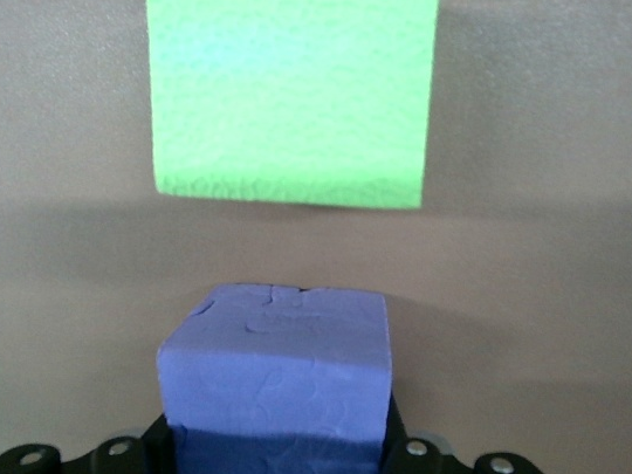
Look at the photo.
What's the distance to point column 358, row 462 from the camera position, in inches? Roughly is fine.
4
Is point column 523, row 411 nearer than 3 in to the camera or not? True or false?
False
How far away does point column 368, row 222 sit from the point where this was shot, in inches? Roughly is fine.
6
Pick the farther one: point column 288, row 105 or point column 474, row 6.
point column 474, row 6
